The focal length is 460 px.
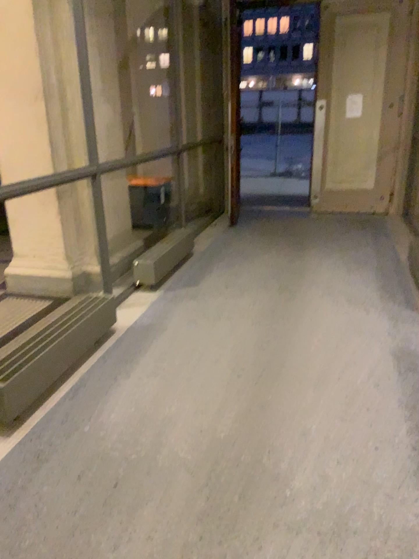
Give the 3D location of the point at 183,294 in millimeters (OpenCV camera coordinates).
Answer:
(-208, 176, 3807)

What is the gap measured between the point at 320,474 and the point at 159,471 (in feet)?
2.28

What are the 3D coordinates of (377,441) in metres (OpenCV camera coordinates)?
(0.79, 0.78, 2.16)

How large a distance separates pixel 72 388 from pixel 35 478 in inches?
25.4

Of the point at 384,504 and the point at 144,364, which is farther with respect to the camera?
the point at 144,364

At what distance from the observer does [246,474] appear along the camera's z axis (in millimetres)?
1983

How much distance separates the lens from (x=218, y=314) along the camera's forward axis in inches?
136

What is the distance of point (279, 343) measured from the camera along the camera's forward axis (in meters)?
3.04

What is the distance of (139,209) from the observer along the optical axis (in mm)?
4828

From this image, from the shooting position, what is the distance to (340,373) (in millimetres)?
2691

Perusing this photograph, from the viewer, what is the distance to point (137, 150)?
15.6 ft

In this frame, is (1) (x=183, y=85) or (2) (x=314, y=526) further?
(1) (x=183, y=85)

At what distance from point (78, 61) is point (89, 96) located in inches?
11.1

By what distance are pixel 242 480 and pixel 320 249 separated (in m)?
3.24

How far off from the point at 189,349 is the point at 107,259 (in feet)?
4.15

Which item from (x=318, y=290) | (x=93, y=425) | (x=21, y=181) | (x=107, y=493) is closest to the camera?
(x=107, y=493)

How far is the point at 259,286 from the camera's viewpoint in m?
3.94

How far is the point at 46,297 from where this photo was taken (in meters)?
3.82

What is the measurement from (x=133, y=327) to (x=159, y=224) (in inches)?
74.3

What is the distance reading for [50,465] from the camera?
81.3 inches

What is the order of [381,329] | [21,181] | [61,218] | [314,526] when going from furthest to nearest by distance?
[61,218], [381,329], [21,181], [314,526]

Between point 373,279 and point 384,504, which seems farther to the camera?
point 373,279

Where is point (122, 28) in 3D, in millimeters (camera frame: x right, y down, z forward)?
(-791, -2242, 4238)
